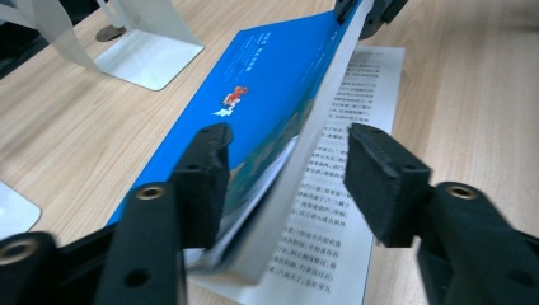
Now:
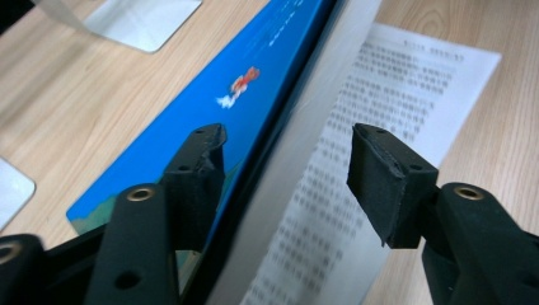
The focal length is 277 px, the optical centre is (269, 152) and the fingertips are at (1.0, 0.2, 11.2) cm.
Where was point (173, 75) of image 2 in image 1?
[177, 111]
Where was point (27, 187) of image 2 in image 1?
[32, 213]
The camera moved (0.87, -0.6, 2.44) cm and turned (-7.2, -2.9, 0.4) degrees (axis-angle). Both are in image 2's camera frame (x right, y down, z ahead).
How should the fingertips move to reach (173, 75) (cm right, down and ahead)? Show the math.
In image 1: (177, 111)
Lens distortion: small
Without the rotation = (177, 111) rotated by (7.2, 2.9, -0.4) degrees = (190, 76)
Shift in x = 190 - 173 = 17 px
Pixels from centre = 190 - 269 = -79 px
Depth = (focal length * move right - pixels from centre * move ahead) / shift = (277 * 0.87 - (-79) * 2.44) / 17 = (240.99 - (-192.76)) / 17 = 433.75 / 17 = 25.5 cm
Right of the camera = (x - centre x) * depth / focal length = (173 - 269) * 25.5 / 277 = -8.8 cm
Down from the camera = (y - centre y) * depth / focal length = (75 - 152) * 25.5 / 277 = -7.1 cm
Offset = (right, down, depth) - fingertips = (-8.8, -7.1, 25.5) - (1.0, 0.2, 11.2) = (-9.8, -7.3, 14.3) cm
Would closing now pinch that exact spot? no
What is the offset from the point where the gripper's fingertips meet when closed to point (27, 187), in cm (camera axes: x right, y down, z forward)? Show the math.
In image 1: (32, 213)
Lens distortion: small
Without the rotation = (32, 213) rotated by (7.2, 2.9, -0.4) degrees = (60, 177)
Shift in x = 60 - 27 = 33 px
Pixels from centre = 60 - 269 = -209 px
Depth = (focal length * move right - pixels from centre * move ahead) / shift = (277 * 0.87 - (-209) * 2.44) / 33 = (240.99 - (-509.96)) / 33 = 750.95 / 33 = 22.8 cm
Right of the camera ~ -20.2 cm
Down from the camera ~ 2.9 cm
Offset = (right, down, depth) - fingertips = (-20.2, 2.9, 22.8) - (1.0, 0.2, 11.2) = (-21.2, 2.7, 11.6) cm
Would closing now pinch that exact spot? no
